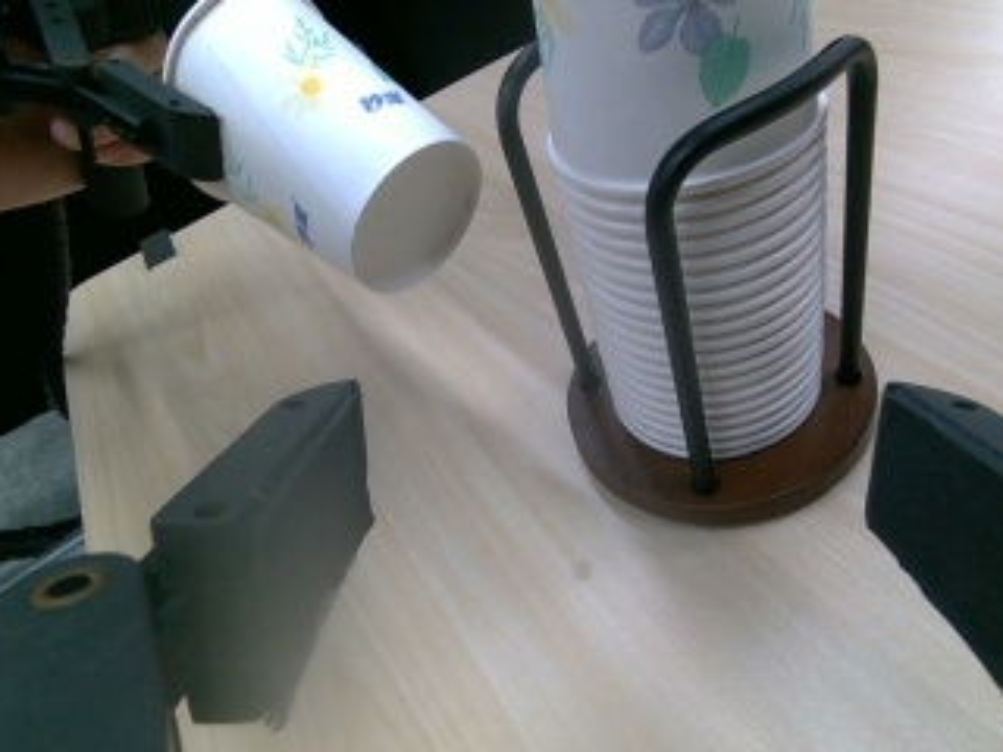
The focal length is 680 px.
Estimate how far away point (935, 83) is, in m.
0.361
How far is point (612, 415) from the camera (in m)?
0.243
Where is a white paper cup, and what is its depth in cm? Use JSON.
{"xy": [352, 170], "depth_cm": 18.2}
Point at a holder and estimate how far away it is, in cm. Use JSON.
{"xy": [744, 490], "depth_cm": 20.8}
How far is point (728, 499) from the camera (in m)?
0.207
